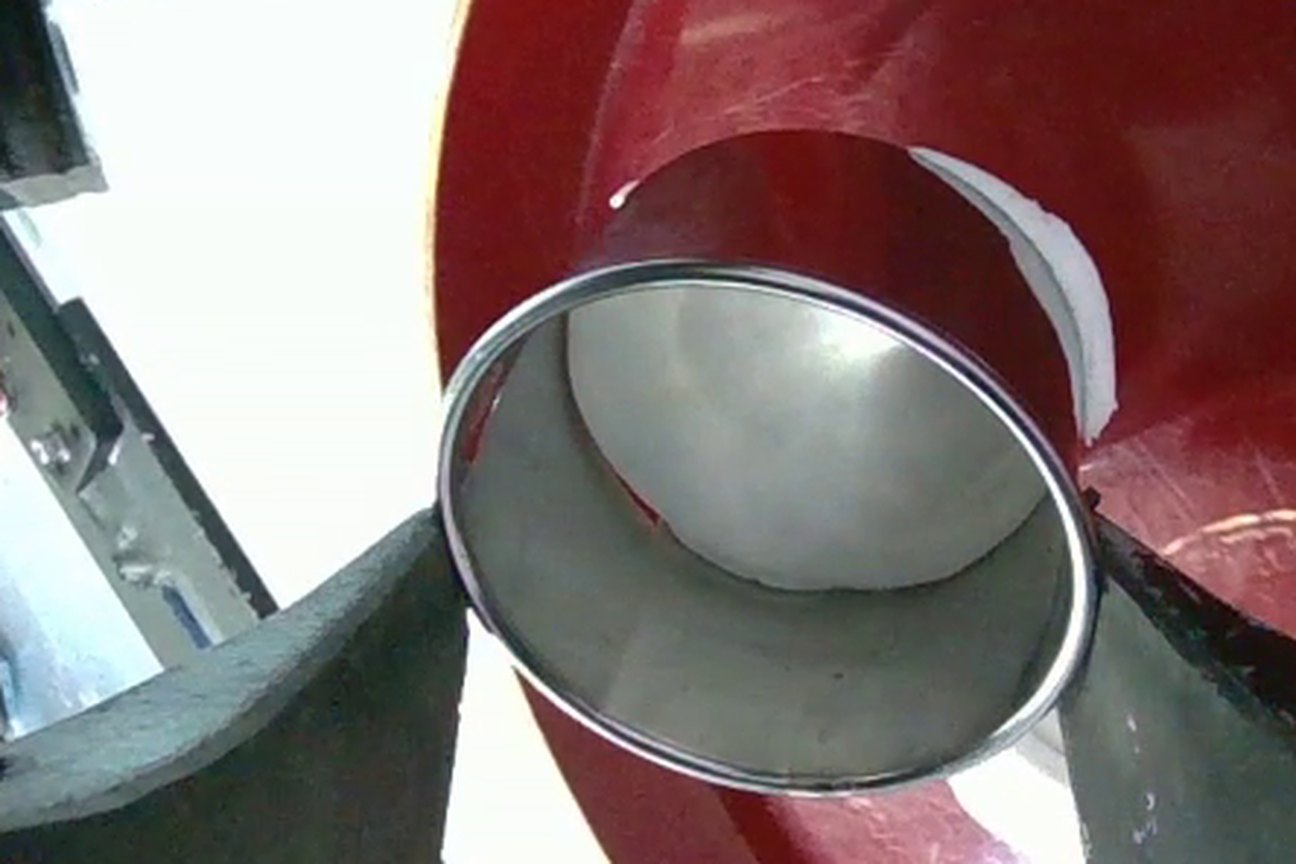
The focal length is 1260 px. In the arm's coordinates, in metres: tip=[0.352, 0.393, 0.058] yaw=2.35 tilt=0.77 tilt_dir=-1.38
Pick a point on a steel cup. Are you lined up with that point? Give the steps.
Steel cup: at (810, 430)
Going straight down, the gripper lands at: (804, 506)
Error right in the image: about 0.001 m
Error up in the image: about 0.011 m
Image right, in the arm's axes = (cos(yaw), sin(yaw)) = (cos(2.35), sin(2.35)) = (-0.703, 0.711)
Image up, in the arm's axes = (-sin(yaw), cos(yaw)) = (-0.711, -0.703)
Move = error right * image right + error up * image up = 0.001 * (-0.703, 0.711) + 0.011 * (-0.711, -0.703) = (-0.009, -0.007) m
Target = tip + move = (0.352, 0.393) + (-0.009, -0.007) = (0.343, 0.386) m
Length of the move = sqrt((-0.009)^2 + (-0.007)^2) = 0.011 m
Lined up (within 0.02 m)? 0.011 < 0.02, so yes
